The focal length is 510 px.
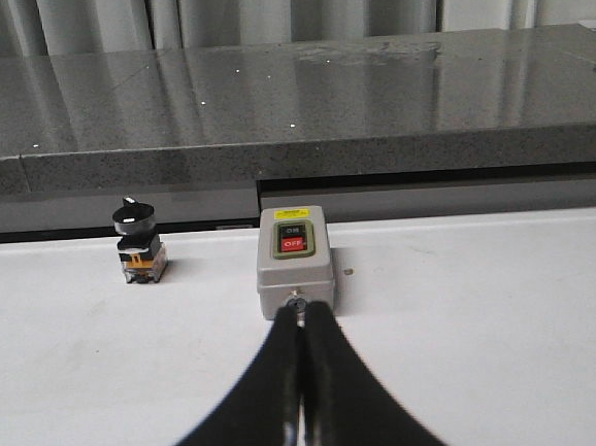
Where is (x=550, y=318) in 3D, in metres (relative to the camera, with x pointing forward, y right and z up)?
(0.380, 0.186, -0.071)

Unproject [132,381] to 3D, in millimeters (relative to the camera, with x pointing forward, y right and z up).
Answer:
(355, -113, -108)

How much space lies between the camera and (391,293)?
16.52 inches

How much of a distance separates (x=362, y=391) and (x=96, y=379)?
32.9 cm

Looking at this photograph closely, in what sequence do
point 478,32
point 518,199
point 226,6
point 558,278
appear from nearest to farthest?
point 558,278
point 518,199
point 478,32
point 226,6

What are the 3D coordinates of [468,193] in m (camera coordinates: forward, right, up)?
(0.522, 0.176, 0.031)

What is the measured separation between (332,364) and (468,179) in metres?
0.473

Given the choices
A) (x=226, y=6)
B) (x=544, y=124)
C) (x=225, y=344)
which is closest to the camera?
(x=225, y=344)

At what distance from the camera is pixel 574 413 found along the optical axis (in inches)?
12.02

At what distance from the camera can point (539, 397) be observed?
318 millimetres

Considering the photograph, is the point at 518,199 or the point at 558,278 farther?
the point at 518,199

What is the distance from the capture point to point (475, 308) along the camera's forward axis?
1.300 feet

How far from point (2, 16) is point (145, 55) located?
1.098 feet

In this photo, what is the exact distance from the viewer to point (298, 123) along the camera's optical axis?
53.4 cm

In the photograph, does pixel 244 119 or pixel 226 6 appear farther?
pixel 226 6

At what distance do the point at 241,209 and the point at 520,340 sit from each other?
0.293 metres

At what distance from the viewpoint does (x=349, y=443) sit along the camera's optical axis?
0.064 metres

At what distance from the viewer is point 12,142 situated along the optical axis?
1.730 ft

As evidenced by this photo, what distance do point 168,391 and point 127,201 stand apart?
0.171 m

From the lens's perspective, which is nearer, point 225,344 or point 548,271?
point 225,344

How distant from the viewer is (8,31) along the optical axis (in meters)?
1.048

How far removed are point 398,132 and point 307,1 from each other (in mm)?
680

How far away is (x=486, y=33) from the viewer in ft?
3.122
